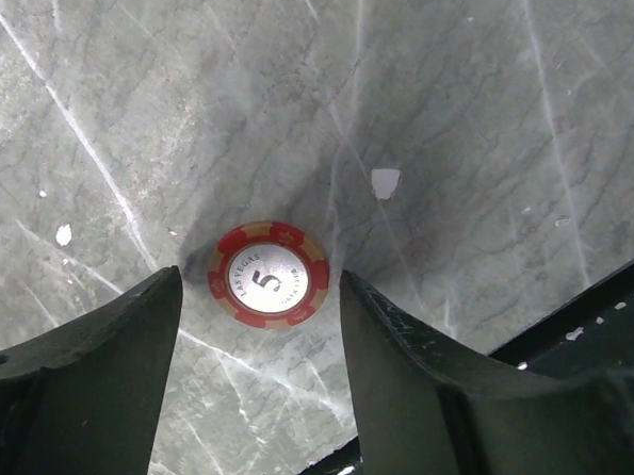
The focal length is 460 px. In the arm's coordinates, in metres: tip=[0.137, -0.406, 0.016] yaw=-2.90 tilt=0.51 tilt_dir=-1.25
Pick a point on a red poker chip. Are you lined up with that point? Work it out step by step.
Red poker chip: pixel (267, 275)
Spot straight below the gripper: (259, 279)
Error right in the image ≈ 0.003 m
Error up in the image ≈ 0.001 m
Image right, in the arm's axes = (cos(yaw), sin(yaw)) = (cos(-2.90), sin(-2.90)) = (-0.971, -0.239)
Image up, in the arm's axes = (-sin(yaw), cos(yaw)) = (0.239, -0.971)
Move = error right * image right + error up * image up = 0.003 * (-0.971, -0.239) + 0.001 * (0.239, -0.971) = (-0.003, -0.002) m
New position = tip + move = (0.137, -0.406) + (-0.003, -0.002) = (0.134, -0.408) m
Distance to move = sqrt((-0.003)^2 + (-0.002)^2) = 0.004 m
Lined up (within 0.02 m)? 0.004 < 0.02, so yes
